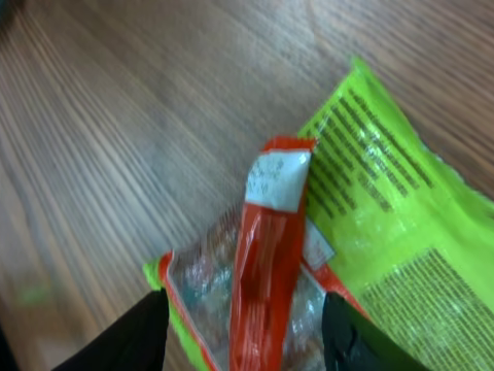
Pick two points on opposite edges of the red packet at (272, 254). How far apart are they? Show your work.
True span ≈ 2.7 cm
Opposite edges: (237, 249), (301, 258)
Span in pixels = √((301 - 237)² + (258 - 249)²) = 65 px
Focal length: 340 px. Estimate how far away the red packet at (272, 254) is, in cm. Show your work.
Distance from the camera = focal length · true span / span in pixels = 340 · 2.7 / 65 = 14.1 cm
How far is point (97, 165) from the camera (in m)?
0.240
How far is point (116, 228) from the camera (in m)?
0.230
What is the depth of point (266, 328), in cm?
13.9
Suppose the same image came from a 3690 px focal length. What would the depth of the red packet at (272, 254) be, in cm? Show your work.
Distance from the camera = focal length · true span / span in pixels = 3690 · 2.7 / 65 = 153.3 cm
